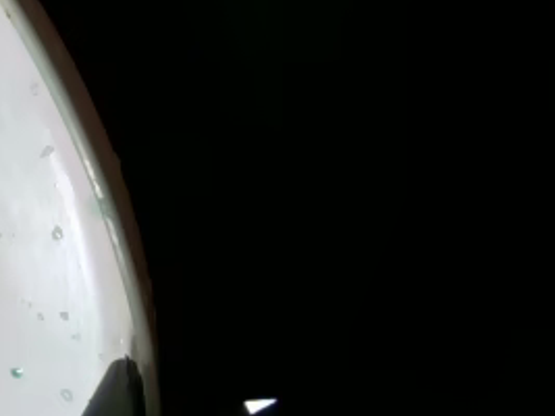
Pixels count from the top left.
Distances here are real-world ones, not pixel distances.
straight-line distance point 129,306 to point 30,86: 3 cm.
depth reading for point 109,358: 9 cm.
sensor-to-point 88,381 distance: 10 cm.
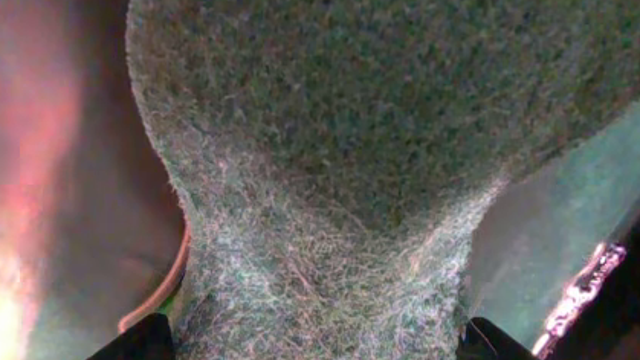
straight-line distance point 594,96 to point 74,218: 10 cm.
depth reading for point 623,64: 7 cm.
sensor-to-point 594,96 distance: 7 cm.
